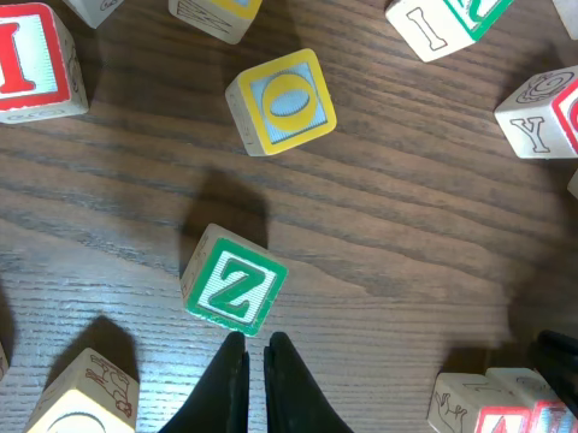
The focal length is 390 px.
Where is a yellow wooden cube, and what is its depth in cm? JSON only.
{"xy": [88, 402], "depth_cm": 13.6}
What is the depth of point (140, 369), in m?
0.17
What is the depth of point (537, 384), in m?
0.20
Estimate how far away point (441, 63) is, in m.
0.18
